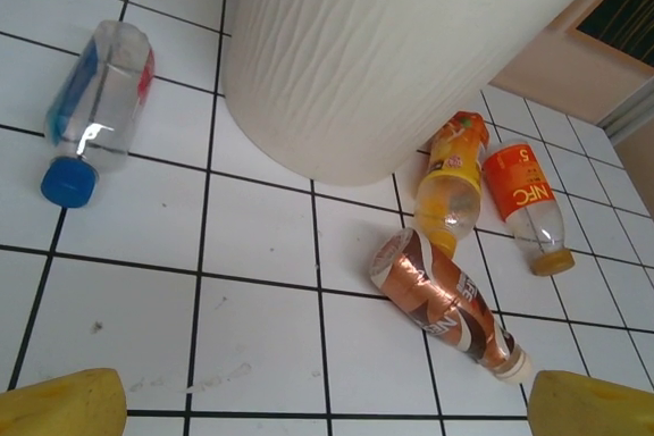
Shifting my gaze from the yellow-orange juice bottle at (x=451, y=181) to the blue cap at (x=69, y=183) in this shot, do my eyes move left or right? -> left
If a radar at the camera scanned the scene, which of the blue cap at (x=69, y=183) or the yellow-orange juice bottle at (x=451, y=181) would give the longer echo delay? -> the yellow-orange juice bottle
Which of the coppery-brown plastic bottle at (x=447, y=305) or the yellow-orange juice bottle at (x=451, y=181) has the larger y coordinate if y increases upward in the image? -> the yellow-orange juice bottle
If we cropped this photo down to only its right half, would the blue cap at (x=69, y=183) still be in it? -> no
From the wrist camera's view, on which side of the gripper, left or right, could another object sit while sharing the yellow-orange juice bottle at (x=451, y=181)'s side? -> right
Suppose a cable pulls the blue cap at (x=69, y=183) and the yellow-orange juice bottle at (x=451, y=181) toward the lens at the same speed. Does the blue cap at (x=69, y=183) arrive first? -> yes
